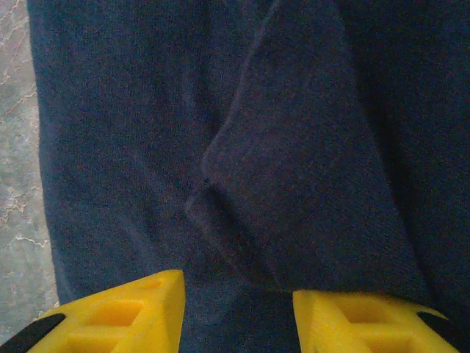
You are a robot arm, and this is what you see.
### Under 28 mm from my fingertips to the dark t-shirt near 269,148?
No

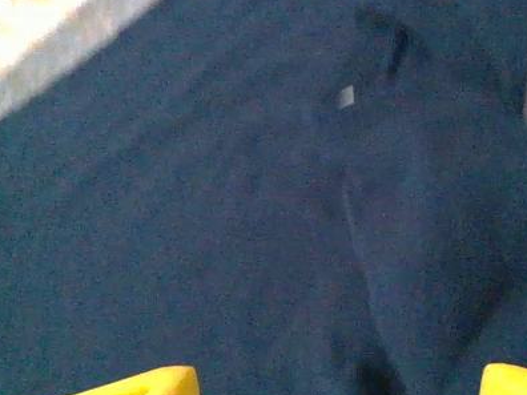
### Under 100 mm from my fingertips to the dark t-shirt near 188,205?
No

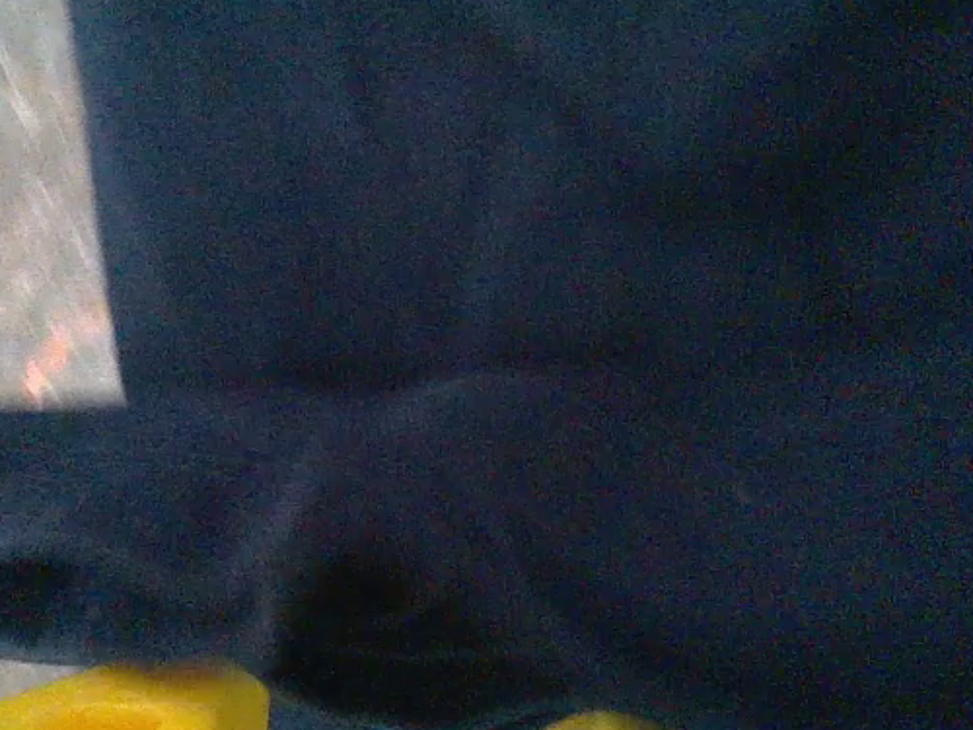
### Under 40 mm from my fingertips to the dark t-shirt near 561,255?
No

